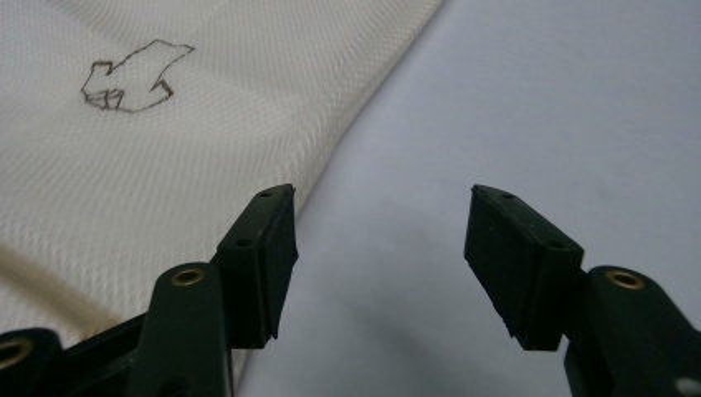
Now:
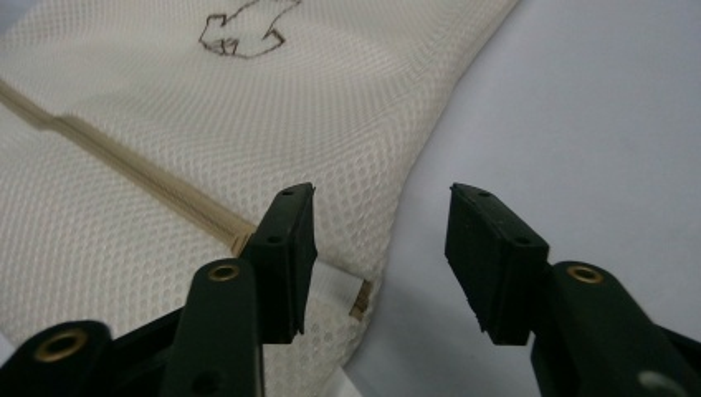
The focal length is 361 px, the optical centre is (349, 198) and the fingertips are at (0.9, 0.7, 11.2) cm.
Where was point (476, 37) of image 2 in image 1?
[366, 84]
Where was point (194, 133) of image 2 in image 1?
[73, 205]
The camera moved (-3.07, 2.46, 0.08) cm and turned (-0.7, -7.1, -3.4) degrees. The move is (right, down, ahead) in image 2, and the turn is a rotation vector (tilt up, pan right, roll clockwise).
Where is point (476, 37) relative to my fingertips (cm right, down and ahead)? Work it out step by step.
In image 1: (366, 84)
Lens distortion: small
Corrected for the turn = (366, 84) rotated by (0.7, 7.1, 3.4) degrees = (419, 80)
Disparity in x = 419 - 476 = -57 px
Pixels from centre = 419 - 349 = 70 px
Depth = (focal length * move right - pixels from centre * move ahead) / disparity = (361 * (-3.07) - 70 * 0.08) / (-57) = (-1108.27 - 5.6) / (-57) = -1113.87 / (-57) = 19.5 cm
Right of the camera = (x - centre x) * depth / focal length = (476 - 349) * 19.5 / 361 = 6.9 cm
Down from the camera = (y - centre y) * depth / focal length = (37 - 198) * 19.5 / 361 = -8.7 cm
From the fingertips = (right, down, depth) - fingertips = (6.9, -8.7, 19.5) - (0.9, 0.7, 11.2) = (6.0, -9.4, 8.3) cm
Between the fingers? no
